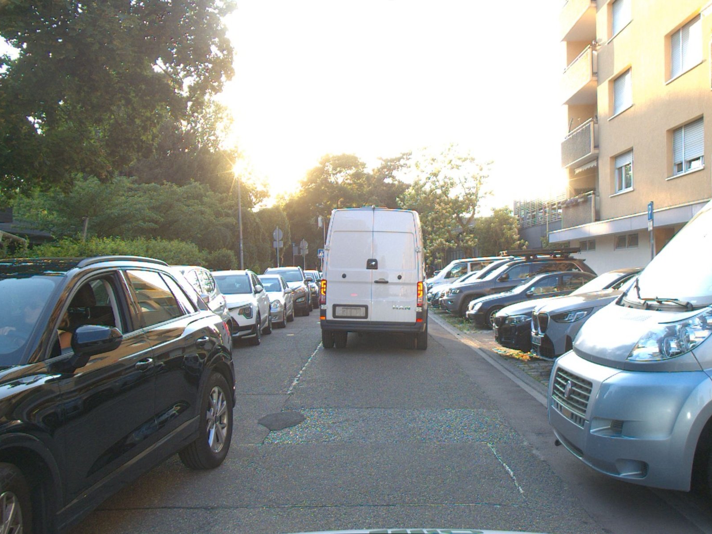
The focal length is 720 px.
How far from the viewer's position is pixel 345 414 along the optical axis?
308 inches

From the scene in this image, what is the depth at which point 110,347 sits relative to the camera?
12.2 feet

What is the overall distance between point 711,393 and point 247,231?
4357 cm

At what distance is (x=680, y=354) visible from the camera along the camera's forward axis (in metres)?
4.46

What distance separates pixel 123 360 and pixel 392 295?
8.93 meters

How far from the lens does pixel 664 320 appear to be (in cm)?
461

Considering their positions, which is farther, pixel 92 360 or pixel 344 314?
pixel 344 314

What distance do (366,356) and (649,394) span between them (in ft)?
28.1

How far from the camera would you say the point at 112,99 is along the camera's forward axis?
15.6 m

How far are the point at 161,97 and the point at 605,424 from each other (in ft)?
43.3

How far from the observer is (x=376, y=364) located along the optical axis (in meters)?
11.8

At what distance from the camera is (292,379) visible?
33.5ft

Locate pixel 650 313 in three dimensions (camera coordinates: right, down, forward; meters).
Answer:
(2.04, 0.30, 4.88)

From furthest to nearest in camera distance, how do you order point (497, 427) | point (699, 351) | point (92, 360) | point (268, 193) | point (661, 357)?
point (268, 193), point (497, 427), point (661, 357), point (699, 351), point (92, 360)

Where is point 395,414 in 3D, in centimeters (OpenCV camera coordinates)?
(42, 150, 768)

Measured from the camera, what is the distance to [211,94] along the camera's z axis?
17.1m

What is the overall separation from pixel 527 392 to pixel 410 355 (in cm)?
388

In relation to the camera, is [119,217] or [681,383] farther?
[119,217]

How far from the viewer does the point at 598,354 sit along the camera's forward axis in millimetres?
5097

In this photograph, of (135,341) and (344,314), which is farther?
(344,314)

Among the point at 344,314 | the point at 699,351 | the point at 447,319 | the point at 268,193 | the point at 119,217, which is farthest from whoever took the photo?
the point at 268,193

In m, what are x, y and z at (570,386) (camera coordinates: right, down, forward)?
(1.61, 0.85, 5.33)

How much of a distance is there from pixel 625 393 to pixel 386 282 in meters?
8.54
